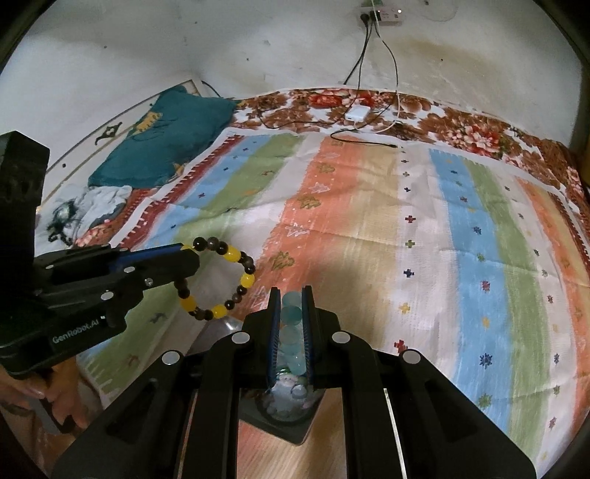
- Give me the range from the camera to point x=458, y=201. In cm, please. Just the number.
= 39.2
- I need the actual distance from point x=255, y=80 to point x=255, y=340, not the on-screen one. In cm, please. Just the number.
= 118.9
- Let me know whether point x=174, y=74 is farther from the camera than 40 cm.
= Yes
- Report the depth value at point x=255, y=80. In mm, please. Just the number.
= 906
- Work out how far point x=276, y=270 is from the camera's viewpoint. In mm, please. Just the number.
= 339
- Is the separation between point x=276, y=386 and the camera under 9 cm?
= No
